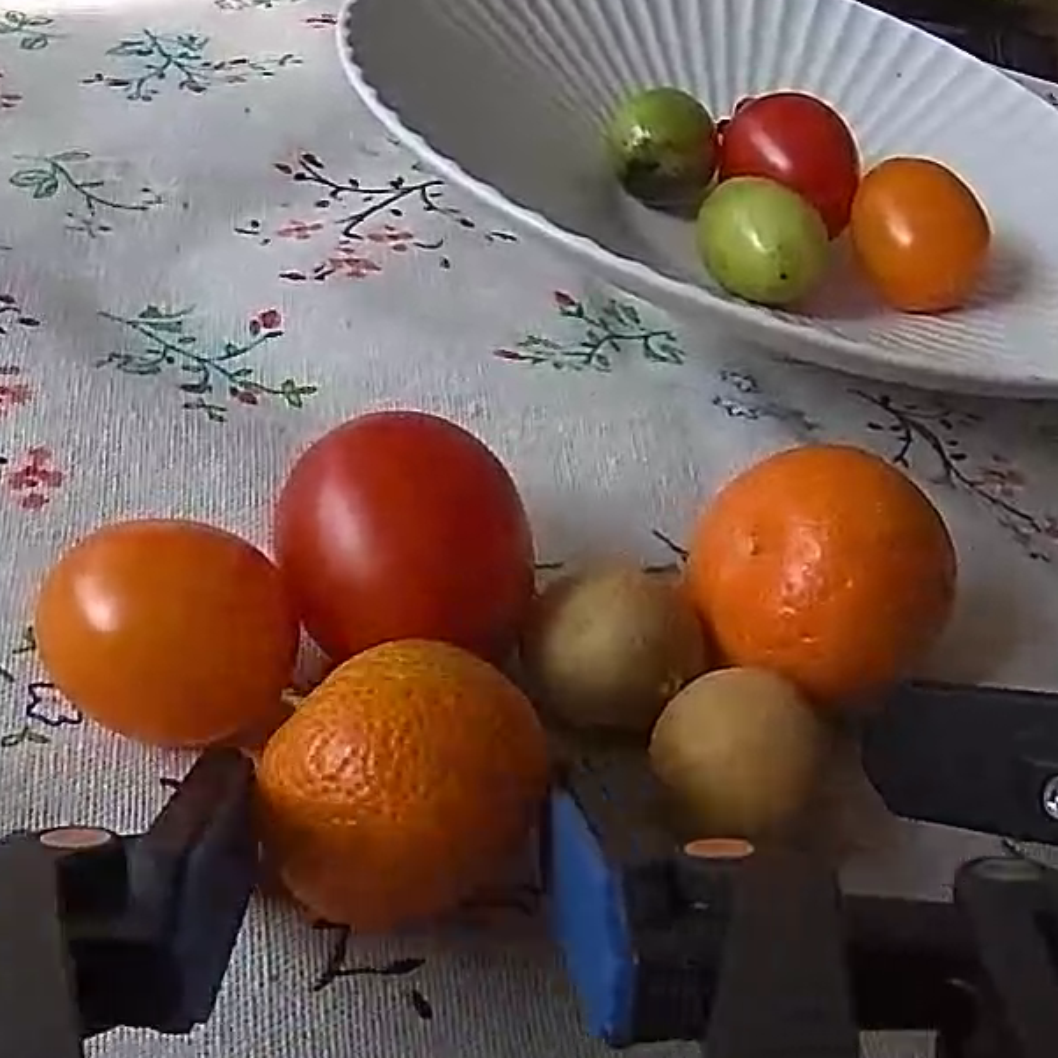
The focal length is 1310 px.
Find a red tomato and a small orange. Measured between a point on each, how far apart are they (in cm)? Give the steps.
Red tomato: pixel (403, 535), depth: about 16.3 cm
Small orange: pixel (403, 772), depth: about 12.9 cm
Offset in the image plane: about 2.2 cm
Depth offset = 16.3 - 12.9 = 3.4 cm
Distance = sqrt(offset in the image plane^2 + depth offset^2) = sqrt(2.2^2 + 3.4^2) = 4.0 cm
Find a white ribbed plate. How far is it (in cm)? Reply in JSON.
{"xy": [487, 51], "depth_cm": 29.3}
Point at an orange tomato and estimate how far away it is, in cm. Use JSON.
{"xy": [166, 633], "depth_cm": 15.4}
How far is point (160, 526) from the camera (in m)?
0.163
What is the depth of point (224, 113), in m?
0.293
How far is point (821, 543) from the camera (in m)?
0.168
